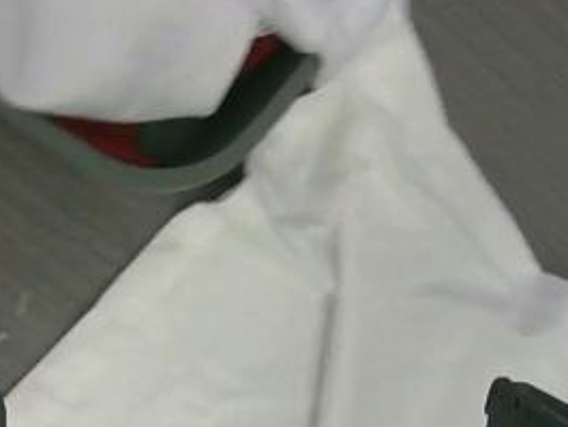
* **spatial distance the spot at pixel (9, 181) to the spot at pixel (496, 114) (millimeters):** 278
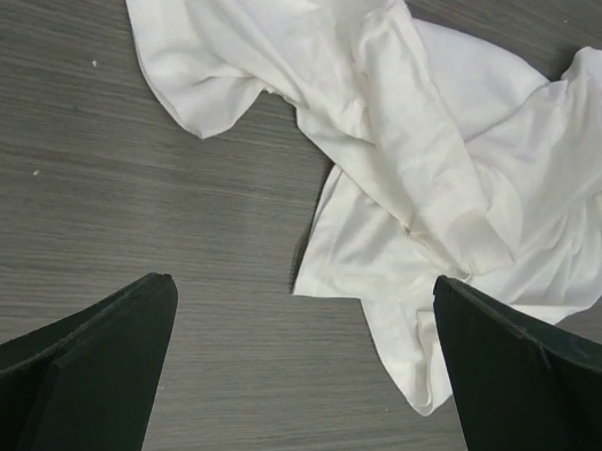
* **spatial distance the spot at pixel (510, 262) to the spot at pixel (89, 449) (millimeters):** 313
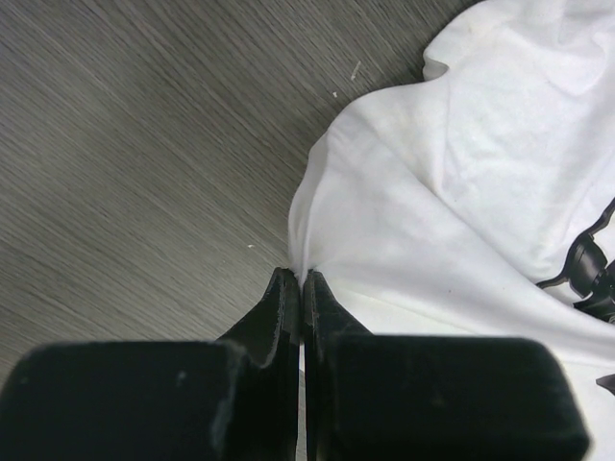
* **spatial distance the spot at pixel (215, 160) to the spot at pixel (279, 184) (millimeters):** 39
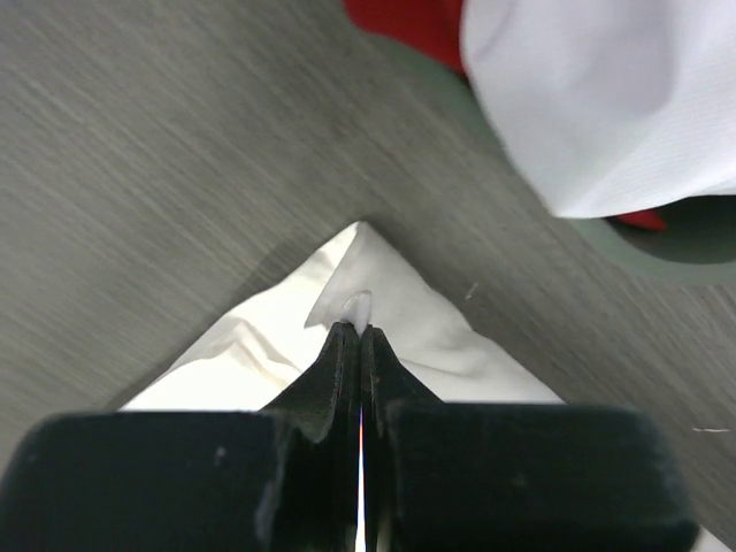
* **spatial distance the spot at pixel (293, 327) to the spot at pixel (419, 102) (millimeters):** 117
